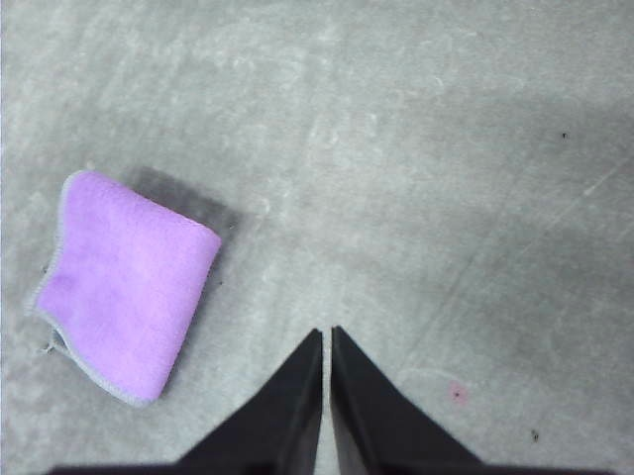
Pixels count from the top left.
1. Do you think the spot at pixel (227,44) or the spot at pixel (46,299) is closer to the camera? Answer in a sentence.
Weighing the spot at pixel (227,44) against the spot at pixel (46,299) for camera distance, the nearer is the spot at pixel (46,299).
2. Please tell me the depth of the spot at pixel (115,211) as seen from the camera. Answer in a sentence.
The image puts the spot at pixel (115,211) at a depth of 27.8cm.
3. Is the spot at pixel (319,424) out past 5cm from the camera?
Yes.
4. Distance of the spot at pixel (196,230) from the lens? Answer in a sentence.
Looking through the camera, the spot at pixel (196,230) is about 26.2cm away.
5. I'm wondering how far the spot at pixel (115,211) is from the spot at pixel (218,25). Answer in a sentence.
The distance separating the spot at pixel (218,25) and the spot at pixel (115,211) is roughly 17.7cm.
